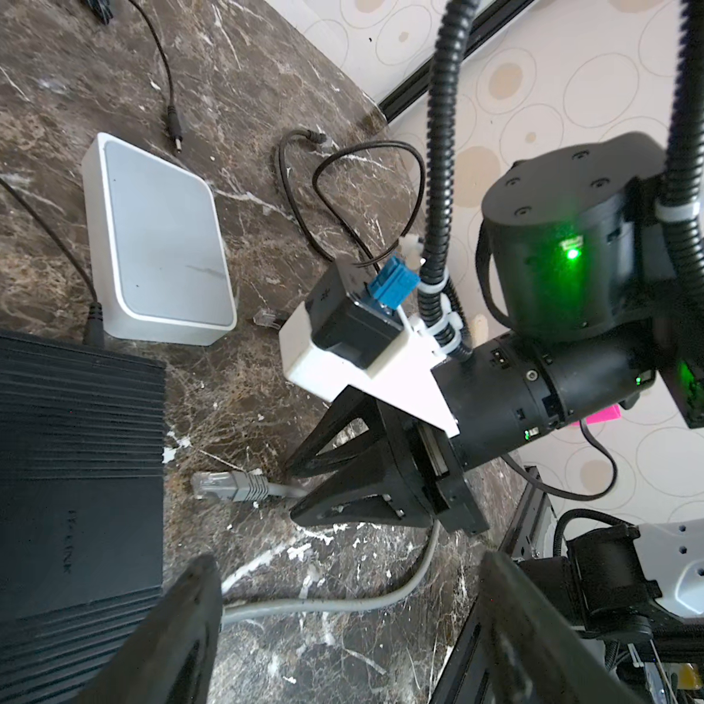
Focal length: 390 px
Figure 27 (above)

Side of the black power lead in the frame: left.
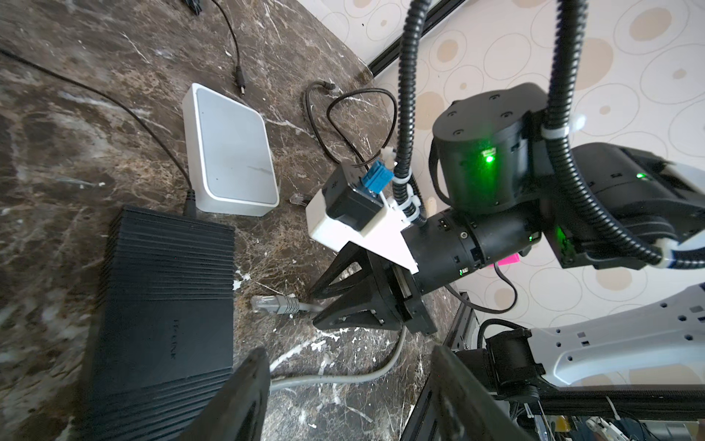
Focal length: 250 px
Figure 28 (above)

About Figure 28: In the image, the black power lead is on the left.
